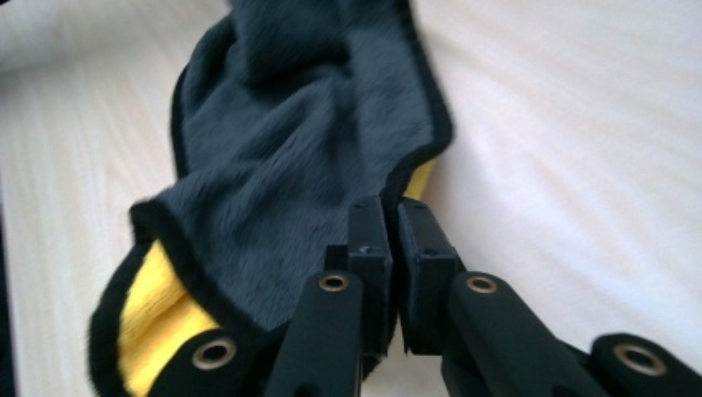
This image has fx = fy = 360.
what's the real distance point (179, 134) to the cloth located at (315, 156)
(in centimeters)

11.1

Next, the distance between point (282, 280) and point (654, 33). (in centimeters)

23.2

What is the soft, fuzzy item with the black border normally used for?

Wiping, cleaning or drying things.

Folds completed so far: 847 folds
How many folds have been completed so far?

So far, 847 folds have been completed.

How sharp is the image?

The image is a bit soft and blurry, especially toward the background.

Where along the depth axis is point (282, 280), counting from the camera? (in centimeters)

12.3

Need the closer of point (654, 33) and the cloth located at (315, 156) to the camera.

cloth located at (315, 156)

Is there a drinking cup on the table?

No, there is no cup in view.

